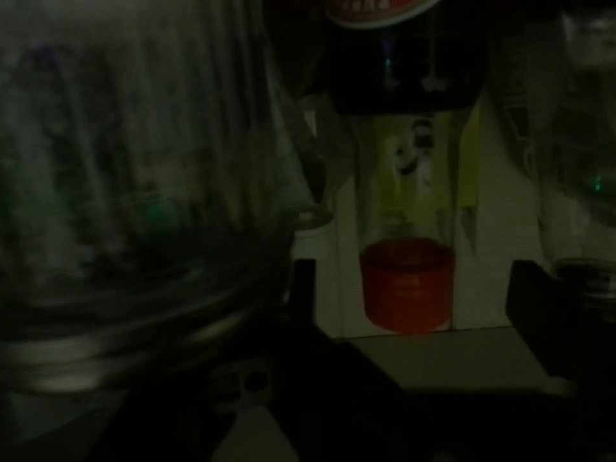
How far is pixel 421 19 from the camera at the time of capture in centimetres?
11.5

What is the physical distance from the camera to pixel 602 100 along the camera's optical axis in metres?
0.128

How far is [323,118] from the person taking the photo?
0.799 ft

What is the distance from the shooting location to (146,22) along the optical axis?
2.96 inches

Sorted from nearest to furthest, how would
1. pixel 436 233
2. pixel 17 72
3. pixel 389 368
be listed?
pixel 17 72, pixel 436 233, pixel 389 368

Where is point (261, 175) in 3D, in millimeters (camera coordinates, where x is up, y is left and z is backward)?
(12, 10, -102)

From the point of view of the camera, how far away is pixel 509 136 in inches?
11.57

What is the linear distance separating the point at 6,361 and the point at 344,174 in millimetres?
208

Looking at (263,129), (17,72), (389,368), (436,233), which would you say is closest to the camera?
(17,72)

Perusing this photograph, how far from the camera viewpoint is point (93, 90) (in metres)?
0.073

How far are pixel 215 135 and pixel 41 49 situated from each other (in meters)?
0.029

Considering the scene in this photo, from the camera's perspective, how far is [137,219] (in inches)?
3.14

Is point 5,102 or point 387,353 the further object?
point 387,353

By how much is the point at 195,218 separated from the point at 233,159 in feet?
0.047

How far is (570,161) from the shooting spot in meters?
0.146

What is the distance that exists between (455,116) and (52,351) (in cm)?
11.5

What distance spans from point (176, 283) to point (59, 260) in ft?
0.060

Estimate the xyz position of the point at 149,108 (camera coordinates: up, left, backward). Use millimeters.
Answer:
(20, 26, -78)

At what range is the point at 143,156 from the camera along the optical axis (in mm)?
78

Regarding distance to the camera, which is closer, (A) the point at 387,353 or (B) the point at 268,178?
(B) the point at 268,178

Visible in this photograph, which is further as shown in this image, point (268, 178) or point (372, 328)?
point (372, 328)

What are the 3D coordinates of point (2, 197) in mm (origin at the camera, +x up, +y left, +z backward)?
(5, 47, -74)

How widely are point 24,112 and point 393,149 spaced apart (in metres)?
0.094
